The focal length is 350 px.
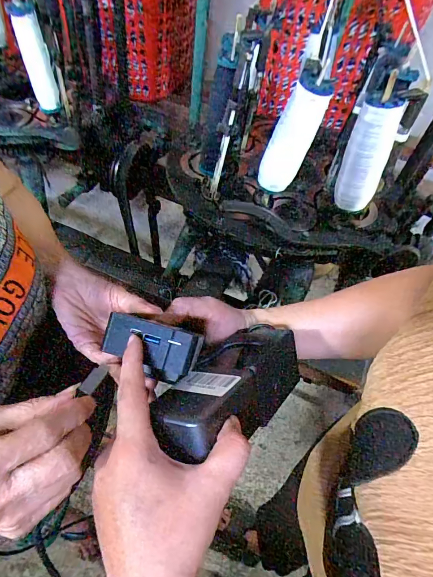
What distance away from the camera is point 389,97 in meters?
0.484

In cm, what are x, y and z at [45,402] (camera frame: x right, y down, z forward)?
(-11.3, 7.6, 21.5)

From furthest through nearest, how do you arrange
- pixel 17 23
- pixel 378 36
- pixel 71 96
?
pixel 378 36
pixel 71 96
pixel 17 23

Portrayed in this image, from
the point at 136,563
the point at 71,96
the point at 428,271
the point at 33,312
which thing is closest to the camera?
the point at 136,563

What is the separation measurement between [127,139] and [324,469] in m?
0.696

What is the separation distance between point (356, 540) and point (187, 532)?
17.0 centimetres

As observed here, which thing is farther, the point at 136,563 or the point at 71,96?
the point at 71,96

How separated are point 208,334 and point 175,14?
36.28 inches

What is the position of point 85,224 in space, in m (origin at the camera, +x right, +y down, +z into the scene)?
(-0.620, -0.292, 1.651)

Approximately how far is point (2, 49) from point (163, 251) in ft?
3.294

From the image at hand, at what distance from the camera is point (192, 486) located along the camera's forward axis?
19.2 centimetres

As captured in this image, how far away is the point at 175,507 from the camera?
0.184m

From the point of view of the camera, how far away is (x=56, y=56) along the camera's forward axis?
25.10 inches

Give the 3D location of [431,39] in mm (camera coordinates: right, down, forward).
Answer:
(636, -731, 1211)

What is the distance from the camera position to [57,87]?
656 millimetres

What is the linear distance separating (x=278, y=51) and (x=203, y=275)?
504 millimetres

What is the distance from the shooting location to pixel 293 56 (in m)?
0.826

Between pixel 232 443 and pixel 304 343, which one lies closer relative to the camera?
pixel 232 443

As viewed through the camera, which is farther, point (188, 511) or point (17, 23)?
point (17, 23)

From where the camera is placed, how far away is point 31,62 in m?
0.619

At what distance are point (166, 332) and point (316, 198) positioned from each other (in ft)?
1.638

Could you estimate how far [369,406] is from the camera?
0.834ft

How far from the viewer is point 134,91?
3.205 ft
